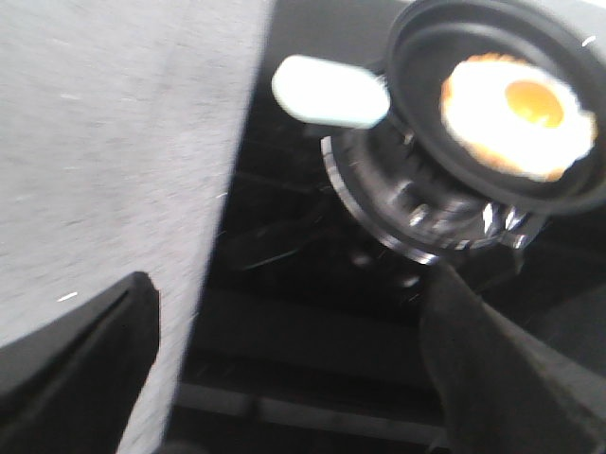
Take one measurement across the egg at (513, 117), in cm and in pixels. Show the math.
Physical size ≈ 9.7 cm
Opposite edges: (448, 78), (581, 158)
Size in pixels = sqrt((581 - 448)^2 + (158 - 78)^2) = 155 px
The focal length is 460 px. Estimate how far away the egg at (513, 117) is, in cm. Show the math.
Distance from the camera = focal length * physical size / size in pixels = 460 * 9.7 / 155 = 28.8 cm
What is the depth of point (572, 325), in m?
0.32
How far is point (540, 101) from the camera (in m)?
0.31
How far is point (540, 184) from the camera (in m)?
0.28
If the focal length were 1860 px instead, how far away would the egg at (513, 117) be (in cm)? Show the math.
Distance from the camera = focal length * physical size / size in pixels = 1860 * 9.7 / 155 = 116.4 cm
